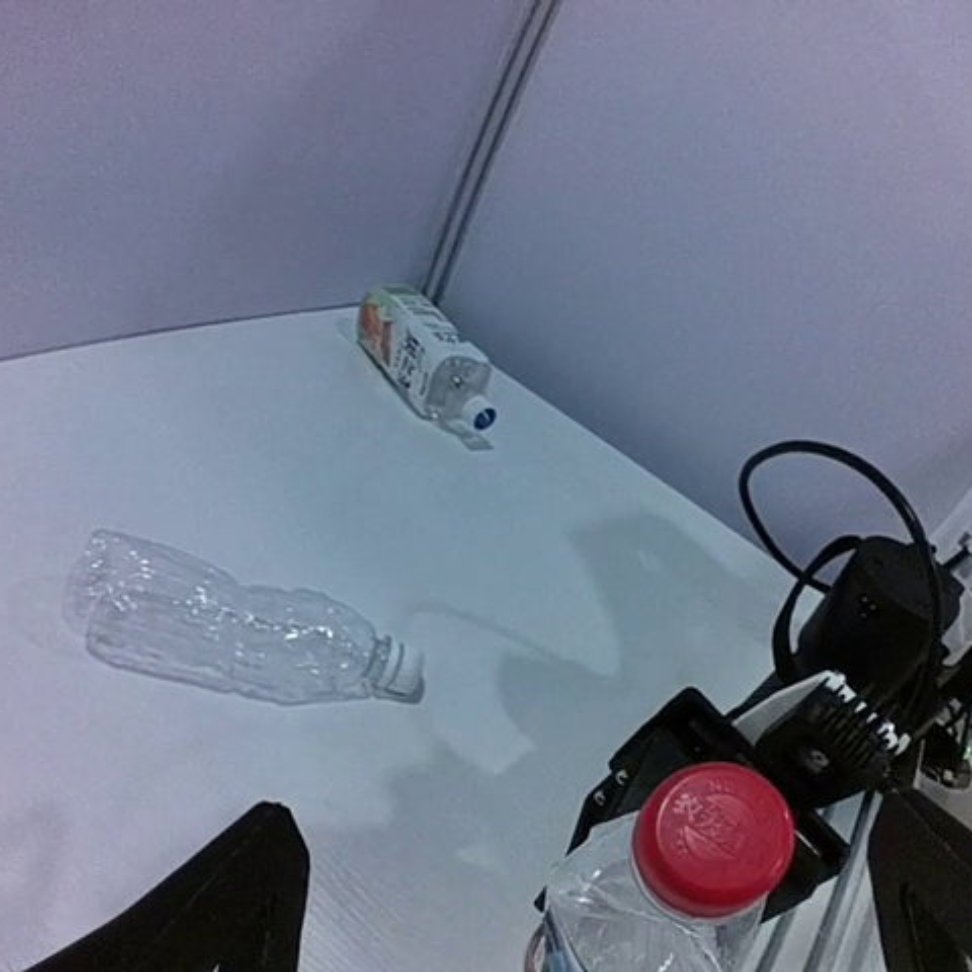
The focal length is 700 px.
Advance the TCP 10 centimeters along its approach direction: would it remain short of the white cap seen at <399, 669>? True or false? True.
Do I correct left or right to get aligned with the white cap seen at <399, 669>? Pretty sure it's left.
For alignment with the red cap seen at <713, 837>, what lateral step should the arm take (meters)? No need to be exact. Roughly 0.03 meters to the right for the red cap seen at <713, 837>.
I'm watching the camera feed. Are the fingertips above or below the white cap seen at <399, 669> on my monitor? In the picture, the fingertips are below the white cap seen at <399, 669>.
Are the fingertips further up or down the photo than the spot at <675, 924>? The fingertips are further up in the photo.
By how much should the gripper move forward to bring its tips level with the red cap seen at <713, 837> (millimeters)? Something like 15 millimeters.
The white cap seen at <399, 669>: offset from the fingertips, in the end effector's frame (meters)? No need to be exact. Measured from the fingertips in gripper coordinates, the white cap seen at <399, 669> lies 0.10 meters to the left, 0.19 meters down and 0.25 meters forward.
